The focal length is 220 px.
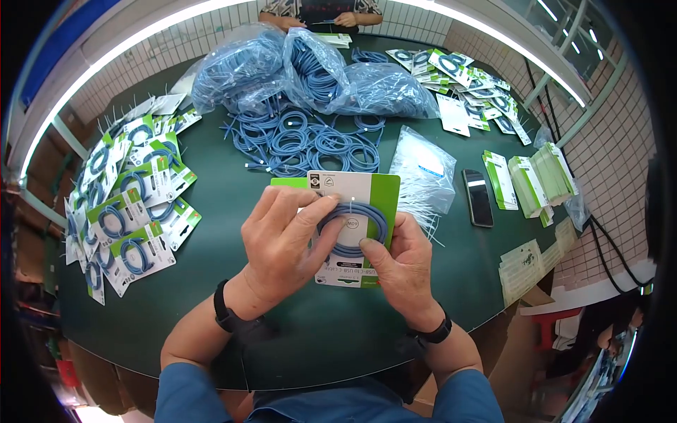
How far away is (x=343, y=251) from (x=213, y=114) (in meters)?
0.573

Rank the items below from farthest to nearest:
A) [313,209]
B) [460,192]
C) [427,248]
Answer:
[460,192], [427,248], [313,209]

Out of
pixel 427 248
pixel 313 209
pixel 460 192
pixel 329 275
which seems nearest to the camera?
pixel 313 209

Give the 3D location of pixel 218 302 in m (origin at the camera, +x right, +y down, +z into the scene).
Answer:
(-0.147, 0.121, 0.234)

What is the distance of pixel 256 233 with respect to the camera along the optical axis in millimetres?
201

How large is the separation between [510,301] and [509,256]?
0.119 m

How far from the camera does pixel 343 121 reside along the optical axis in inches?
22.30

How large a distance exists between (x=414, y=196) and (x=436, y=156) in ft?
0.415

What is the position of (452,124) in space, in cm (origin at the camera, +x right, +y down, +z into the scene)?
(37.9, -26.5, 56.8)

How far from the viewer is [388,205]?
0.765 feet

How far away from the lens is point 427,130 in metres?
0.559

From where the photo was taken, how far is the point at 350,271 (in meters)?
0.294

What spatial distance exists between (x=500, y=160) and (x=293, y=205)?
0.700 meters

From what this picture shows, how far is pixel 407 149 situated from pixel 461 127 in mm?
272

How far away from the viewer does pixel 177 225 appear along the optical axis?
1.241 ft

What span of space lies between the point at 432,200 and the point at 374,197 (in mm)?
275

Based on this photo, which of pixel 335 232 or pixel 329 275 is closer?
pixel 335 232

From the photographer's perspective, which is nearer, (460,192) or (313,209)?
(313,209)

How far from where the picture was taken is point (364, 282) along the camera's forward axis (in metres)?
0.304

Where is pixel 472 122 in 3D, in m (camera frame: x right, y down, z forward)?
(0.490, -0.300, 0.592)

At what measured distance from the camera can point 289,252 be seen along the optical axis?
0.614 feet

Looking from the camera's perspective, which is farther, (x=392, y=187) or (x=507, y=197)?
(x=507, y=197)

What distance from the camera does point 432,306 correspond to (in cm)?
24.0
